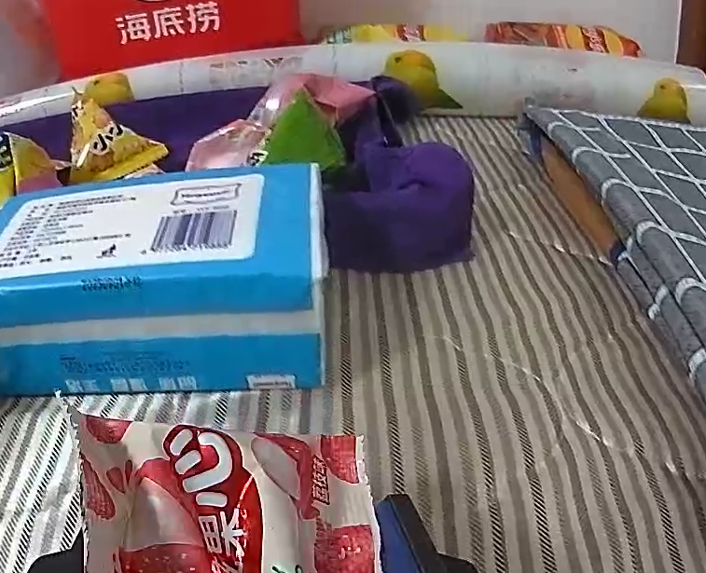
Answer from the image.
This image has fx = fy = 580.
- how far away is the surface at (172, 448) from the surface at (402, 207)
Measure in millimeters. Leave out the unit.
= 190
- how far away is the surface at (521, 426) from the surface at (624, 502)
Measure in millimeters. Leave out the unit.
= 49
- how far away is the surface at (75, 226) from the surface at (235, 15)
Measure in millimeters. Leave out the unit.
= 321
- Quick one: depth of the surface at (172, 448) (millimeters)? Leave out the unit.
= 101
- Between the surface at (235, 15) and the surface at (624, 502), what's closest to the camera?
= surface at (624, 502)
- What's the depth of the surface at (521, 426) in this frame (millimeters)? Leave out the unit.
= 204
